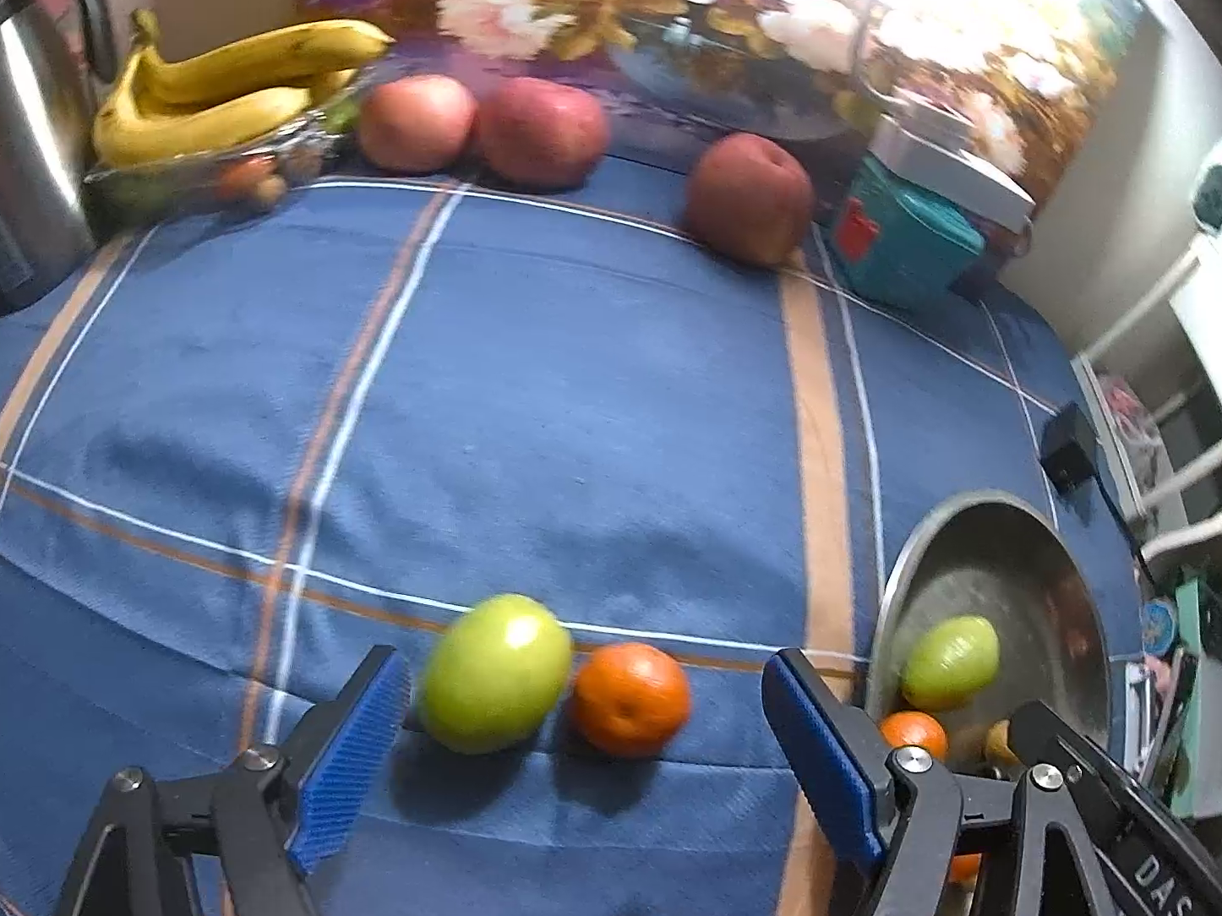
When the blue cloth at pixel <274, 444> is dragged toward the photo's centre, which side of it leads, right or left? Right.
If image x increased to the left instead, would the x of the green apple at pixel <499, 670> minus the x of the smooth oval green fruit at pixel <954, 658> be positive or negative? Positive.
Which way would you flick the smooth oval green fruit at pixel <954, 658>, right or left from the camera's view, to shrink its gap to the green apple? Left.
